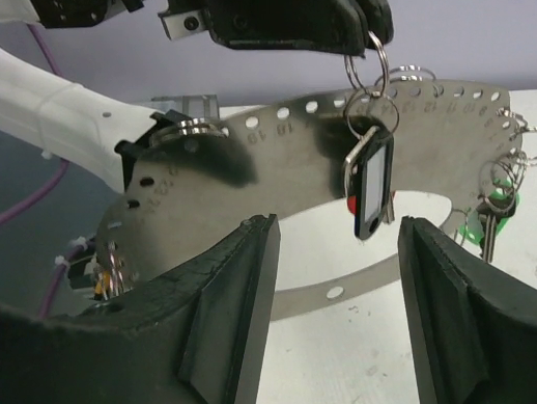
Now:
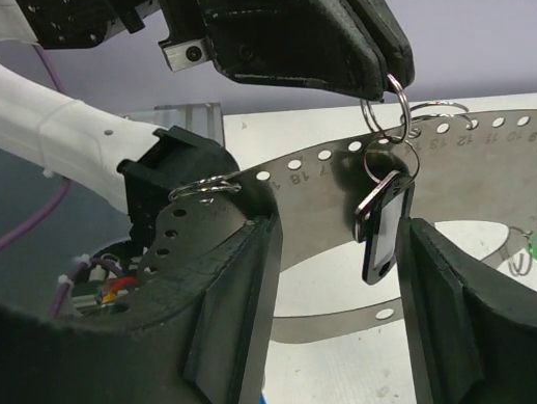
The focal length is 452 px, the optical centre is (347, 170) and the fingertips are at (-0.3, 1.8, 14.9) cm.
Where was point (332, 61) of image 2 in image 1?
[318, 22]
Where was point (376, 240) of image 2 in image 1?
[364, 195]
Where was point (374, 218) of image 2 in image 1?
[361, 173]
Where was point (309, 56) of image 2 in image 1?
[298, 19]
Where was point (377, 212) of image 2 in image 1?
[363, 166]
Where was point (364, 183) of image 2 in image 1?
[344, 142]
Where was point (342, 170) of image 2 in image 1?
[324, 127]
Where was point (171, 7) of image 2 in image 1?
out of view
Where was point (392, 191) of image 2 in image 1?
[374, 146]
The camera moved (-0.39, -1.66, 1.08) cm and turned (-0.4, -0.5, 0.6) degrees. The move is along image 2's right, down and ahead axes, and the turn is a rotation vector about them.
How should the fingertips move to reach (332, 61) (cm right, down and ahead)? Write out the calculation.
In image 1: (318, 22)
Lens distortion: small
Without the rotation = (318, 22) rotated by (0.4, 0.5, -0.6) degrees = (320, 19)
Disparity in y = 19 - 61 = -42 px
Pixels from centre = 19 - 170 = -151 px
Depth = (focal length * move down - pixels from centre * move ahead) / disparity = (452 * (-1.66) - (-151) * 1.08) / (-42) = (-750.32 - (-163.08)) / (-42) = -587.24 / (-42) = 14.0 cm
Right of the camera = (x - centre x) * depth / focal length = (332 - 347) * 14.0 / 452 = -0.5 cm
Down from the camera = (y - centre y) * depth / focal length = (61 - 170) * 14.0 / 452 = -3.4 cm
Offset = (right, down, depth) - fingertips = (-0.5, -3.4, 14.0) - (-0.3, 1.8, 14.9) = (-0.2, -5.2, -0.9) cm
Would closing now pinch that exact spot? no
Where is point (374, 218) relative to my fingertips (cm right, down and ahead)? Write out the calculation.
In image 1: (361, 173)
Lens distortion: small
Without the rotation = (361, 173) rotated by (0.4, 0.5, -0.6) degrees = (365, 170)
Disparity in y = 170 - 218 = -48 px
Pixels from centre = 170 - 170 = 0 px
Depth = (focal length * move down - pixels from centre * move ahead) / disparity = (452 * (-1.66) - 0 * 1.08) / (-48) = (-750.32 - 0) / (-48) = -750.32 / (-48) = 15.6 cm
Right of the camera = (x - centre x) * depth / focal length = (374 - 347) * 15.6 / 452 = 0.9 cm
Down from the camera = (y - centre y) * depth / focal length = (218 - 170) * 15.6 / 452 = 1.7 cm
Offset = (right, down, depth) - fingertips = (0.9, 1.7, 15.6) - (-0.3, 1.8, 14.9) = (1.2, -0.1, 0.7) cm
Would closing now pinch that exact spot? maybe
